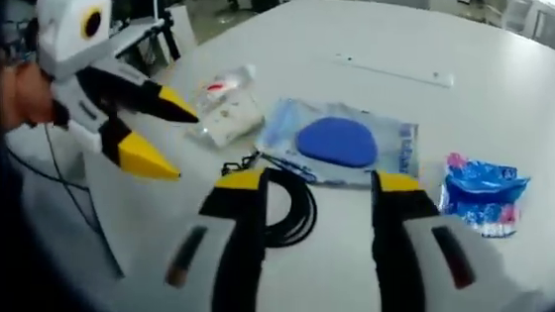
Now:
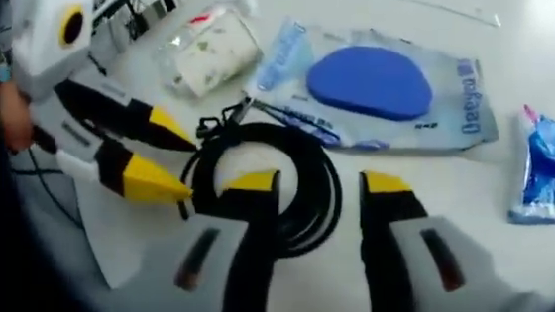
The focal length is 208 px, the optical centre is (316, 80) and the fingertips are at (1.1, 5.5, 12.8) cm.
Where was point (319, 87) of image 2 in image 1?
[303, 145]
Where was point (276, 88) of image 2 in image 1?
[275, 145]
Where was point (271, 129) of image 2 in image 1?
[273, 171]
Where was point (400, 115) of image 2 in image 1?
[354, 164]
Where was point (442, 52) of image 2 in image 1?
[390, 119]
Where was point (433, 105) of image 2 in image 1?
[377, 158]
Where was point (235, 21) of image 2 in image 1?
[246, 96]
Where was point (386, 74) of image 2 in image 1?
[347, 138]
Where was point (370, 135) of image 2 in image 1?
[334, 176]
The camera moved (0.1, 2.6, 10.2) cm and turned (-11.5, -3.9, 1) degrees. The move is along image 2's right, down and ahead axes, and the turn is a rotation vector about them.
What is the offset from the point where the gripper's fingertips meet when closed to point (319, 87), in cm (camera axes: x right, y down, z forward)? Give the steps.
In image 1: (303, 145)
Lens distortion: too large to triangulate
Depth by eye ~ 17.7 cm
Right of the camera = (x - centre x) * depth / focal length = (319 - 316) * 17.7 / 208 = 0.3 cm
Down from the camera = (y - centre y) * depth / focal length = (87 - 80) * 17.7 / 208 = 0.6 cm
Offset = (right, down, depth) - fingertips = (0.3, 0.6, 17.7) - (1.1, 5.5, 12.8) = (-0.8, -4.9, 4.9) cm
Between the fingers? no
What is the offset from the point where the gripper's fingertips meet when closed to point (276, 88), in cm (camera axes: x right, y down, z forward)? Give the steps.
In image 1: (275, 145)
Lens distortion: too large to triangulate
Depth by eye ~ 18.5 cm
Right of the camera = (x - centre x) * depth / focal length = (276 - 316) * 18.5 / 208 = -3.6 cm
Down from the camera = (y - centre y) * depth / focal length = (88 - 80) * 18.5 / 208 = 0.7 cm
Offset = (right, down, depth) - fingertips = (-3.6, 0.7, 18.5) - (1.1, 5.5, 12.8) = (-4.7, -4.8, 5.7) cm
Between the fingers? no
